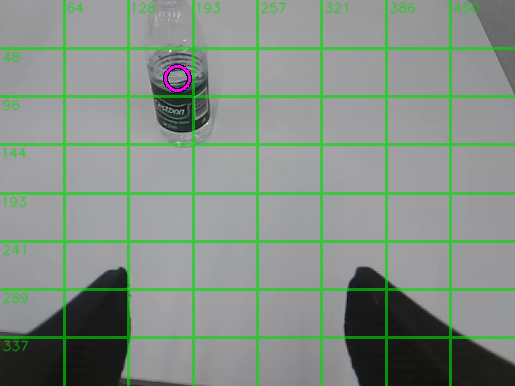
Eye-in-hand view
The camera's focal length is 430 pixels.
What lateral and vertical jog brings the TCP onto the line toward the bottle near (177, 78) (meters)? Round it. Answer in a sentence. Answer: Before approaching the bottle near (177, 78), the arm must first move 0.05 meters left and 0.01 meters up.
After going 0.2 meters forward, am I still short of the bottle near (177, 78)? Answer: yes
